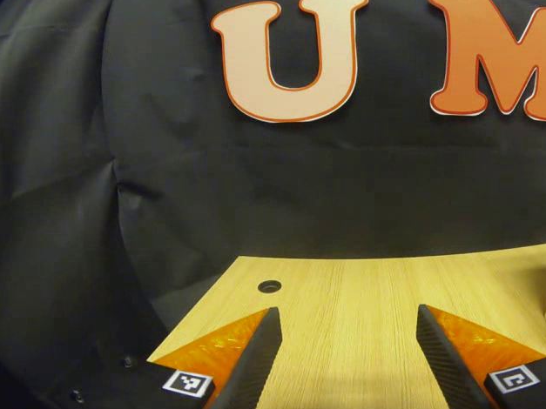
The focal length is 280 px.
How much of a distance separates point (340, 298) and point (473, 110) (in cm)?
49.8

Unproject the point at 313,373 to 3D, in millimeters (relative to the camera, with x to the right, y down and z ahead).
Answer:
(38, 275, 329)

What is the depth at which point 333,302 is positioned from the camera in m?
0.495

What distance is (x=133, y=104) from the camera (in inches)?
21.55

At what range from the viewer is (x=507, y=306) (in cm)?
34.2

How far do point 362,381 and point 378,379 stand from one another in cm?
2.2

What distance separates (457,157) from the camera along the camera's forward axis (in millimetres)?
462

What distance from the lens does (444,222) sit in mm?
532

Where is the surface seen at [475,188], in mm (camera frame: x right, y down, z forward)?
(423, -35, 476)

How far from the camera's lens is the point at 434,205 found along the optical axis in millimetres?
523

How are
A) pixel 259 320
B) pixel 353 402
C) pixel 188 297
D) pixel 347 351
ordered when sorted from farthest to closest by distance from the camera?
pixel 188 297 > pixel 347 351 > pixel 353 402 > pixel 259 320

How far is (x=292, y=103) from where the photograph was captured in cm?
52.1

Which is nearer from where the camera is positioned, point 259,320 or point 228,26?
point 259,320

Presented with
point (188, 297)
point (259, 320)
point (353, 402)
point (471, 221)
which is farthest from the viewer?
point (188, 297)

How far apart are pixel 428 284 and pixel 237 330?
19.51 inches

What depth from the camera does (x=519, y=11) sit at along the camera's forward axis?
0.254m

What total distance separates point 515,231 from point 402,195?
1.077ft

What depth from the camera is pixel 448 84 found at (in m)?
0.401

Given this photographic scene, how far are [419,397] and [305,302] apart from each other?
0.986ft

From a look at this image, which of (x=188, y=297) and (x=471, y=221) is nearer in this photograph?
(x=471, y=221)

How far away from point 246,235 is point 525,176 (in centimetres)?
68.7

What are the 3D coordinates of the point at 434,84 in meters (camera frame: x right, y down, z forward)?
(0.290, -0.260, 0.414)

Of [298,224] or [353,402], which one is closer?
[353,402]
